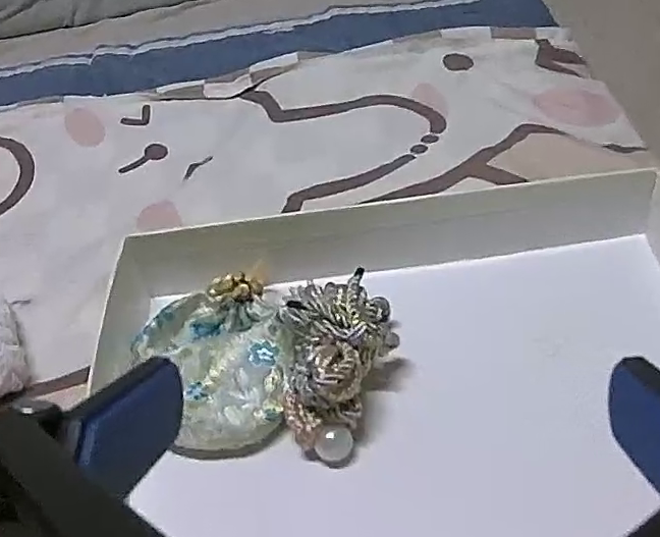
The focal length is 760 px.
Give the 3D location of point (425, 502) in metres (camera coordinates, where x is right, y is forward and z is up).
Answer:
(0.042, 0.340, -0.110)

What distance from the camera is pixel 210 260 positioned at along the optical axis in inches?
16.91

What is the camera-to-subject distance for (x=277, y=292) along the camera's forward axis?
0.438 m

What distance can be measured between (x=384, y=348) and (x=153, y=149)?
0.262m

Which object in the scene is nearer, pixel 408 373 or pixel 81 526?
pixel 81 526

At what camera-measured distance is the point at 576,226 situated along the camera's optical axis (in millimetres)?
432

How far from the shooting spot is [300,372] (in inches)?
14.05

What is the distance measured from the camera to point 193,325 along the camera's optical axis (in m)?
0.405

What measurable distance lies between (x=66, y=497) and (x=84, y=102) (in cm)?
54.9

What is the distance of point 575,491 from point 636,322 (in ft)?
0.368

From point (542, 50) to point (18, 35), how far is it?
52.1 centimetres

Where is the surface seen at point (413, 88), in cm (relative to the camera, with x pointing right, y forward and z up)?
(6.2, 55.8, 13.6)

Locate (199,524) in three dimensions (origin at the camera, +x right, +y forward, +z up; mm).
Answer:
(-64, 344, -122)

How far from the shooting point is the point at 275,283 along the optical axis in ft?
1.450

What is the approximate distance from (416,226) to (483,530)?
17.6 centimetres

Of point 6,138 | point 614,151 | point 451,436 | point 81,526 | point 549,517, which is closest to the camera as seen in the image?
point 81,526

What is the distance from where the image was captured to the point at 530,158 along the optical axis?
480 mm

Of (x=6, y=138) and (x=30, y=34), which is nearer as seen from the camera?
(x=6, y=138)

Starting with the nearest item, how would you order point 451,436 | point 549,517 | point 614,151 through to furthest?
point 549,517, point 451,436, point 614,151

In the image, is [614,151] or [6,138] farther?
[6,138]

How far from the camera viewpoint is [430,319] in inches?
16.36

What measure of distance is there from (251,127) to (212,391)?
0.797 feet

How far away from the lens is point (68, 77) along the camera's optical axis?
2.041 ft
